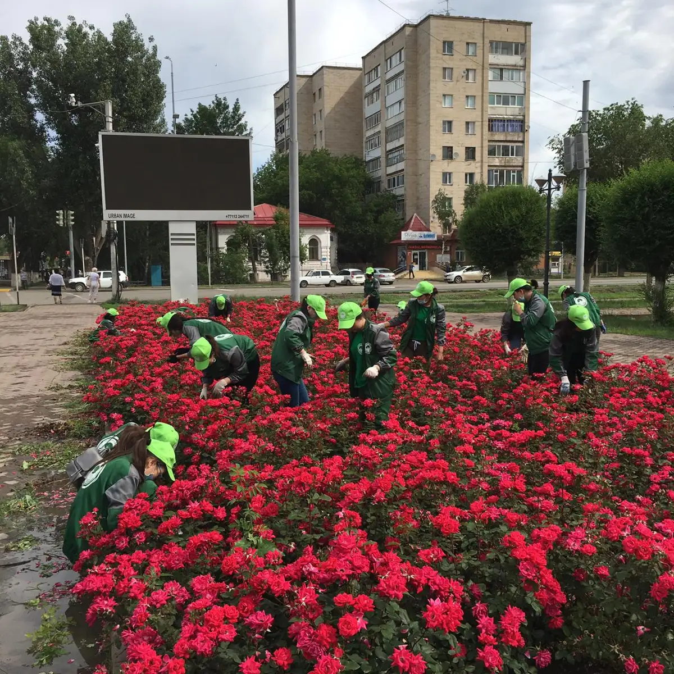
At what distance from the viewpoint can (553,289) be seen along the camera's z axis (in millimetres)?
31766

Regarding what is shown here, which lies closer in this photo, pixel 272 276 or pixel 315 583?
pixel 315 583

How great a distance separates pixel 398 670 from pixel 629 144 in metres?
54.7

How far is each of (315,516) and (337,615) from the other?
0.67 meters

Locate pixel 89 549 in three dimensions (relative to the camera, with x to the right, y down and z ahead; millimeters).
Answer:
(-1322, 1131, 3318)

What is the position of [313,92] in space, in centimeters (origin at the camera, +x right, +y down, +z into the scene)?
(-287, -3000, 7650)

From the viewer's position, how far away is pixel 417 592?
7.92 ft

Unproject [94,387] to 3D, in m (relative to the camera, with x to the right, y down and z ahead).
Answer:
(-3.01, 0.63, 7.72)

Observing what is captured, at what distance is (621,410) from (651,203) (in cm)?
1319

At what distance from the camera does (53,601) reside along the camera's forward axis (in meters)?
3.64

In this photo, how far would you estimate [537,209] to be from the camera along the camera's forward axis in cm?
2592

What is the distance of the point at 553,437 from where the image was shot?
474cm

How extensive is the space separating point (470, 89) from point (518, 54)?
587cm

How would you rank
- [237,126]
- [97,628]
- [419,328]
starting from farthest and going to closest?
[237,126]
[419,328]
[97,628]

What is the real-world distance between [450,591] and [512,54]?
6584cm

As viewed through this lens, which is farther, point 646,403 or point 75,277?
point 75,277

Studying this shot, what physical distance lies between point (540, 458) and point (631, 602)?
1.37 m

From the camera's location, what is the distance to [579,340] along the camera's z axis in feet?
21.3

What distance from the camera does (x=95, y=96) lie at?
38062 millimetres

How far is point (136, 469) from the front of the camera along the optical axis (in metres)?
3.74

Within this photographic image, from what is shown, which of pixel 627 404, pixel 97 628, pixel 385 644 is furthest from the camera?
pixel 627 404

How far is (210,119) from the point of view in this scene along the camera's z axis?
5453 cm

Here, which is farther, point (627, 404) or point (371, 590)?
point (627, 404)
